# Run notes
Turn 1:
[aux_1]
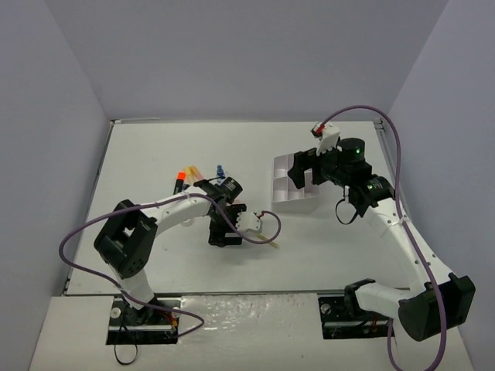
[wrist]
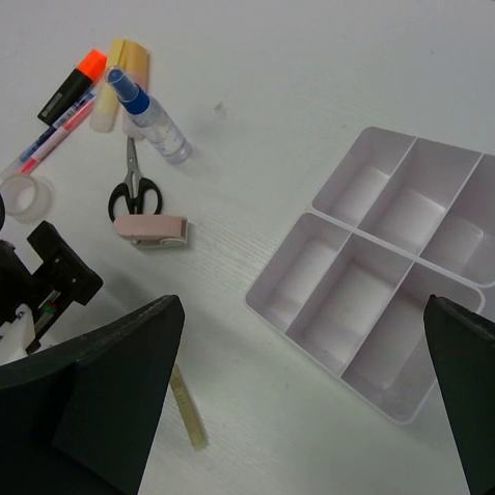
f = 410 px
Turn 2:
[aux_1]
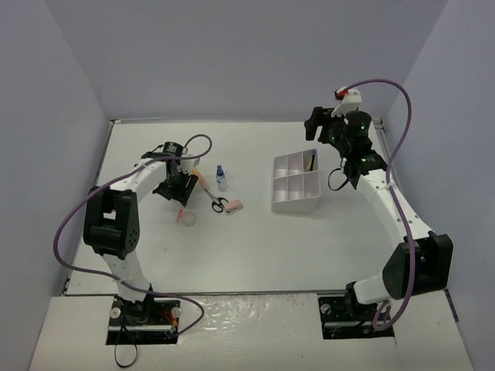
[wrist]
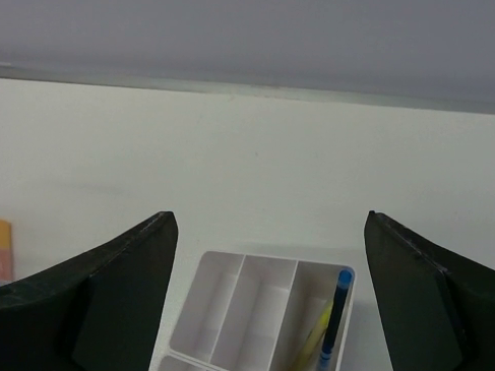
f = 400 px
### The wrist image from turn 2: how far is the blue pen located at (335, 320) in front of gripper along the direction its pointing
Roughly 3.5 centimetres ahead of the tips.

